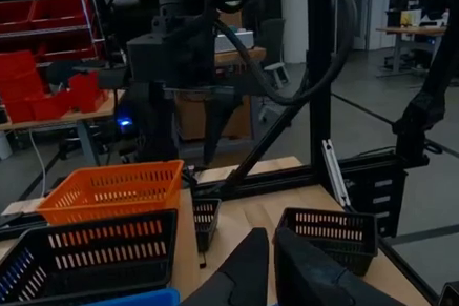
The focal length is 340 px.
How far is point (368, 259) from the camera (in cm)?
50.2
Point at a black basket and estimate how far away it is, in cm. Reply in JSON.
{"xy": [340, 231], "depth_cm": 60.4}
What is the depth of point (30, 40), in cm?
372.1
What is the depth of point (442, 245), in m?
1.945
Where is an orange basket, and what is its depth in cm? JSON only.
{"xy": [107, 192], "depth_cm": 47.3}
